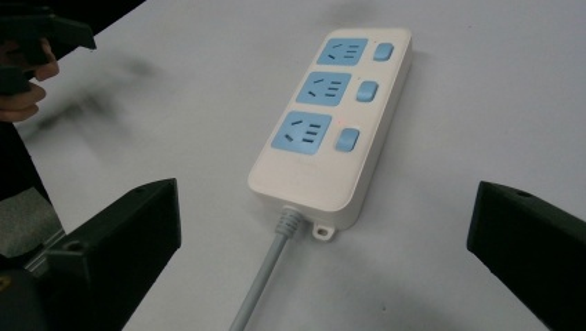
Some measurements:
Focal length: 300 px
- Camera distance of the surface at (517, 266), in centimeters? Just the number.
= 7.6
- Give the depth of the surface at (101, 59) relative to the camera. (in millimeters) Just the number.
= 451
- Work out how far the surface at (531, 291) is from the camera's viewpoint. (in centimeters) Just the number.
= 7.3
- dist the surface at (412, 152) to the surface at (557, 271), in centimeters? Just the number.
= 14.1
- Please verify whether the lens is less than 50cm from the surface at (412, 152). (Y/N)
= Y
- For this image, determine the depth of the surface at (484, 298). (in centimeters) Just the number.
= 14.4
